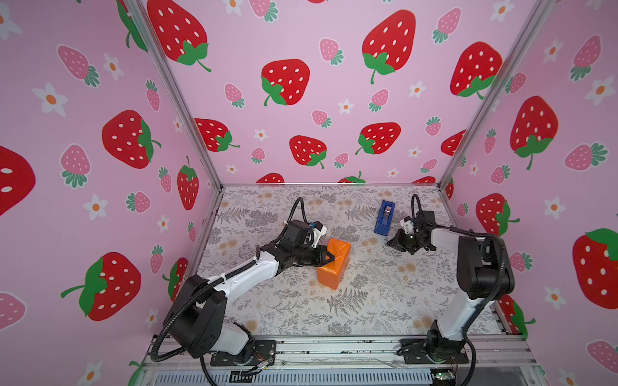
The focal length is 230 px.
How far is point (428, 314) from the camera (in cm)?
83.6
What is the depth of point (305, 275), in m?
0.926
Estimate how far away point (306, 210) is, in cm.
114.4
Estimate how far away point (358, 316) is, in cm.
82.9
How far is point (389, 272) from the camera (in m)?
0.935
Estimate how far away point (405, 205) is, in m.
1.165
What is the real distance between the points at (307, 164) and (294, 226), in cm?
58.0
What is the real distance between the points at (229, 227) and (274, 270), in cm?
56.8
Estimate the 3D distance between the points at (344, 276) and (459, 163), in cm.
79.2
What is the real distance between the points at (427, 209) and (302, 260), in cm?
73.6
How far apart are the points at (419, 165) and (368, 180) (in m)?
0.267
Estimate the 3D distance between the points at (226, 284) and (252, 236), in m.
0.577
